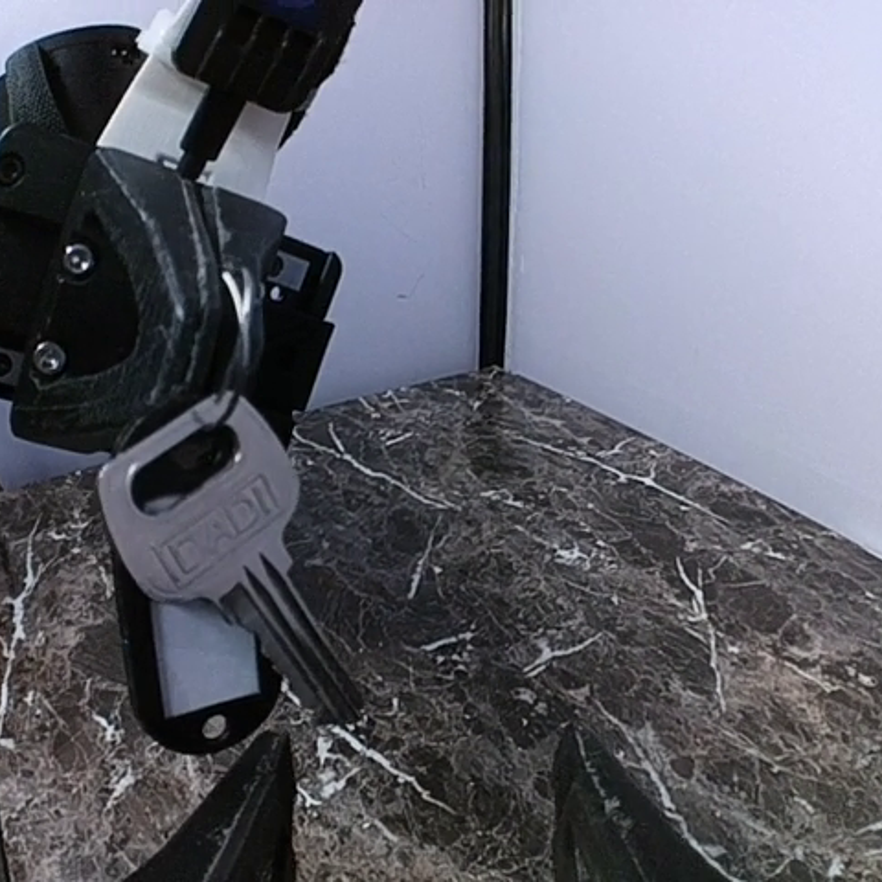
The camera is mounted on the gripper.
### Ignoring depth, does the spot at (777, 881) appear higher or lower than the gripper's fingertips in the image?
In the image, the spot at (777, 881) appears lower than the gripper's fingertips.

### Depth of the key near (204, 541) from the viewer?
The key near (204, 541) sits about 70 mm away.

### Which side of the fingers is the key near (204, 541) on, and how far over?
Roughly 26 mm left for the key near (204, 541).

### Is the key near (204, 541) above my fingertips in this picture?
Yes.

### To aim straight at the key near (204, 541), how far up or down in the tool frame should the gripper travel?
Move 46 mm up.

